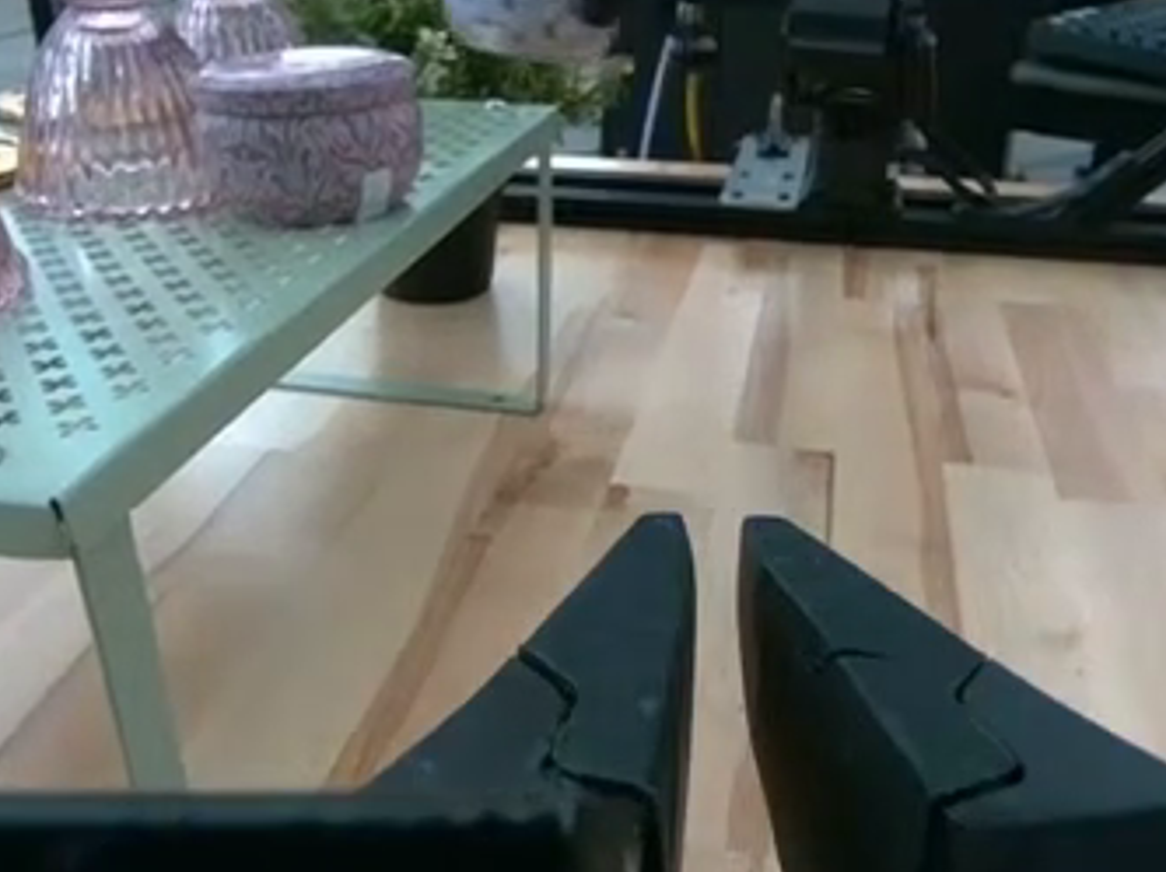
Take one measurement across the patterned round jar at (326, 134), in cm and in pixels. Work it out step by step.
Real size ~ 5.8 cm
Endpoints: (214, 148), (419, 124)
Size in pixels = sqrt((419 - 214)**2 + (148 - 124)**2) = 206 px
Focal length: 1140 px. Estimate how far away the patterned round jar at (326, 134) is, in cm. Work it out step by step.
Depth = focal length * real size / size in pixels = 1140 * 5.8 / 206 = 32.1 cm
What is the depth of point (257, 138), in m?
0.317
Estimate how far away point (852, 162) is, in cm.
68.0
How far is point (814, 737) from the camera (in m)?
0.080
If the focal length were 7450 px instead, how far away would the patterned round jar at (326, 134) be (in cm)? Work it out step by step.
Depth = focal length * real size / size in pixels = 7450 * 5.8 / 206 = 209.8 cm
